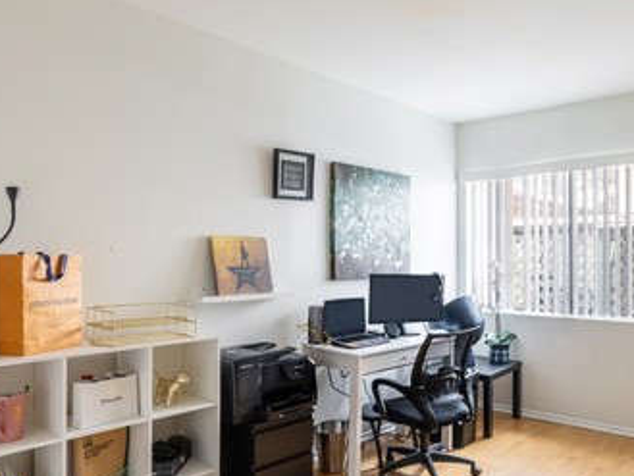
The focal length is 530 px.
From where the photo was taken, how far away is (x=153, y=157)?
2.99 meters

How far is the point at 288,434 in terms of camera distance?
9.46ft

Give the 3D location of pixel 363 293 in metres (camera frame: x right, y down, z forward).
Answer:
(0.37, 0.42, 3.95)

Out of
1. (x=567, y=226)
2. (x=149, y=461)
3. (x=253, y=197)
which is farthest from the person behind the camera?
(x=567, y=226)

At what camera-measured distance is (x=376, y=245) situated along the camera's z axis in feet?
13.2

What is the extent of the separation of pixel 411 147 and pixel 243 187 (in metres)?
1.63

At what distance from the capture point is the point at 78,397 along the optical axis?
2.43 metres

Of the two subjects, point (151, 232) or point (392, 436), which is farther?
point (392, 436)

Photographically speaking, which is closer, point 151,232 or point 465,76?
point 151,232

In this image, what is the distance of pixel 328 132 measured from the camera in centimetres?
376

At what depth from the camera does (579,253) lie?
3.89 metres

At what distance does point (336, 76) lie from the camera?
3732 millimetres

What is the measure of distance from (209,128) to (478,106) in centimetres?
221

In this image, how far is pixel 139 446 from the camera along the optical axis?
260 cm

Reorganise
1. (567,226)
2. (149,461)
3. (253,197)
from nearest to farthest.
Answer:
(149,461)
(253,197)
(567,226)

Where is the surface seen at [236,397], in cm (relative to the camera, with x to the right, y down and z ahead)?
(-37, 81, 278)

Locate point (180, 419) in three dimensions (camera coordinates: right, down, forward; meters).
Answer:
(-0.68, 0.96, 2.99)

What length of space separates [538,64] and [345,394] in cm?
254

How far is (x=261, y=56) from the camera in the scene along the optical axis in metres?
3.41

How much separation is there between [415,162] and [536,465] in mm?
2485

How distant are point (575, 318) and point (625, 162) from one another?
126 cm

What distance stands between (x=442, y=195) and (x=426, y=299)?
1223 millimetres
